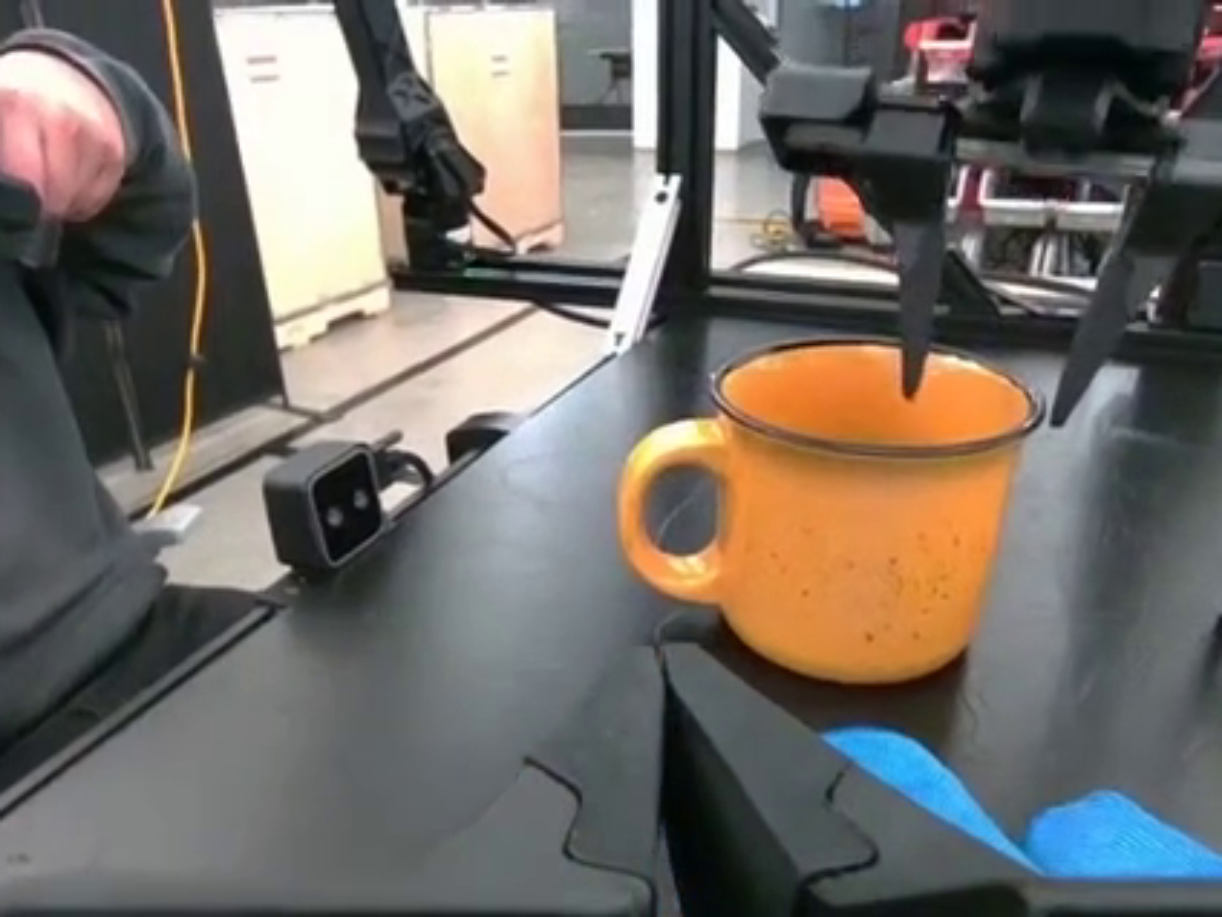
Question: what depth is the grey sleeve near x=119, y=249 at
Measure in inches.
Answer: 25.0 in

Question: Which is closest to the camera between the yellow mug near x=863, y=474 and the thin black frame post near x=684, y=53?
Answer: The yellow mug

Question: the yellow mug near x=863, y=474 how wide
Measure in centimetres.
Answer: 12.3 cm

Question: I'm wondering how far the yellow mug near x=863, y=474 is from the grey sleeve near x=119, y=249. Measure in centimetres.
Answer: 55.3 cm

